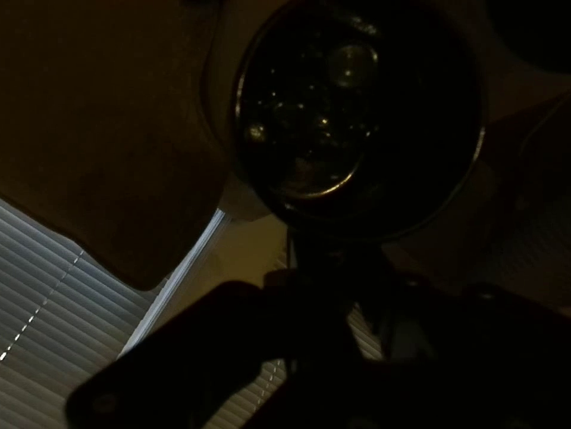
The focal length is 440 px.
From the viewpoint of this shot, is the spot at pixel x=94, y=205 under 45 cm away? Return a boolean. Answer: false
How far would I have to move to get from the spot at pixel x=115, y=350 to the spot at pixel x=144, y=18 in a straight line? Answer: Around 65.8 cm.
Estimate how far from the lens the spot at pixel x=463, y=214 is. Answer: About 129.2 cm from the camera.
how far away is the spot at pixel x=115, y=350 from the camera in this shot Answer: Close to 86.1 cm.
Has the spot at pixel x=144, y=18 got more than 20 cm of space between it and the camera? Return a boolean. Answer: true
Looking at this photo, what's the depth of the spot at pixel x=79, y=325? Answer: Approximately 84.1 cm.
